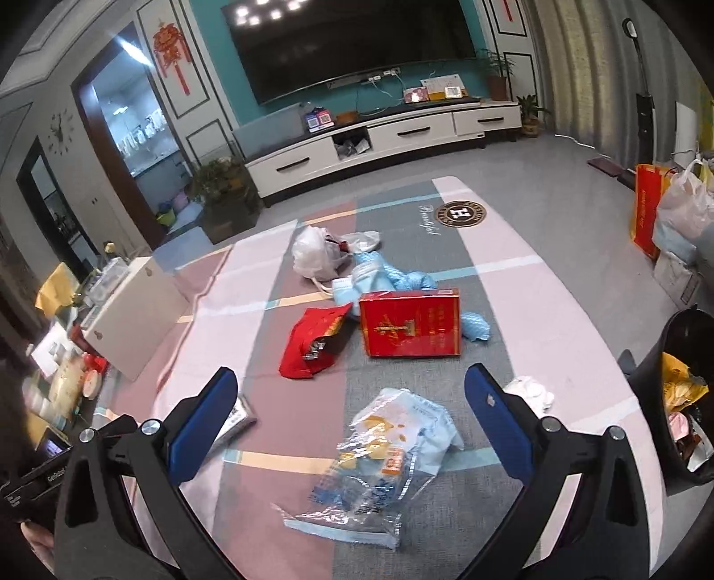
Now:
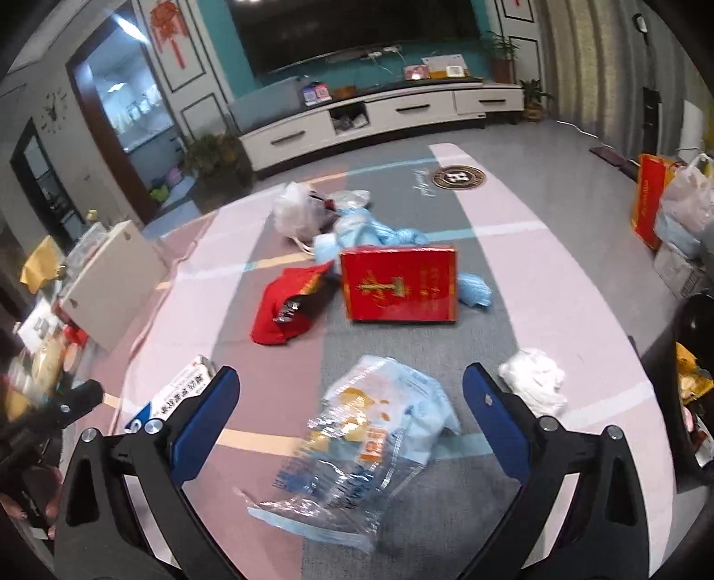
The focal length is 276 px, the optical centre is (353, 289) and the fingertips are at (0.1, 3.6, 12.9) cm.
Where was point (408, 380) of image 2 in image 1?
[420, 407]
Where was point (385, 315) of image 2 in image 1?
[399, 351]
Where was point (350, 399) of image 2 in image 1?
[373, 424]
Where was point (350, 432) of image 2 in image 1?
[373, 451]
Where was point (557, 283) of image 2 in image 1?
[550, 315]
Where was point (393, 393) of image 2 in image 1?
[408, 418]
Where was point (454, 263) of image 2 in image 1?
[457, 307]
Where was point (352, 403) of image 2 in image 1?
[374, 428]
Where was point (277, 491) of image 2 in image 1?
[311, 505]
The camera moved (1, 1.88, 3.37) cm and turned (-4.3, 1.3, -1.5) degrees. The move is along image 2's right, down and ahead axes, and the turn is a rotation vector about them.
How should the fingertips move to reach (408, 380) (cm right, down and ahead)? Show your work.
Same point in image 1: (420, 407)
Lens distortion: small
With the camera's turn undone = (420, 407) rotated by (4.3, -1.3, 1.5) degrees = (409, 384)
Parallax in y = 384 - 380 = 4 px, too small to triangulate
Depth by eye ~ 15.4 cm
Right of the camera ~ 3.2 cm
Down from the camera ~ 5.3 cm
Offset = (right, down, depth) - fingertips = (3.2, 5.3, 15.4) - (0.1, 3.6, 12.9) = (3.1, 1.7, 2.5) cm
Is that point where the fingertips would close? no
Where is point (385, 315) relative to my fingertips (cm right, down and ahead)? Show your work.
Same point in image 1: (399, 351)
Lens distortion: too large to triangulate
Depth by eye ~ 21.4 cm
Right of the camera = (x - centre x) * depth / focal length = (385 - 353) * 21.4 / 276 = 2.5 cm
Down from the camera = (y - centre y) * depth / focal length = (315 - 289) * 21.4 / 276 = 2.0 cm
Offset = (right, down, depth) - fingertips = (2.5, 2.0, 21.4) - (0.1, 3.6, 12.9) = (2.4, -1.6, 8.5) cm
Is that point where the fingertips would close? no
